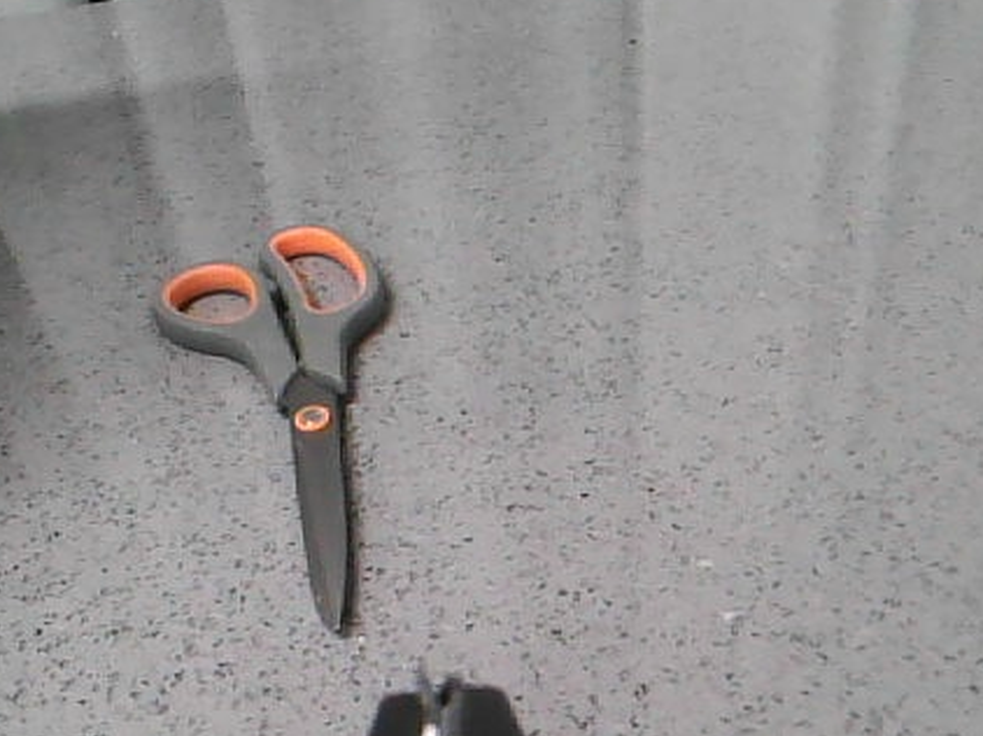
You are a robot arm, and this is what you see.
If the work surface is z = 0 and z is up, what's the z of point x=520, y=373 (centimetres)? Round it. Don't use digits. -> zero centimetres
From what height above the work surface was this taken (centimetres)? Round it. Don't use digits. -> twenty-one centimetres
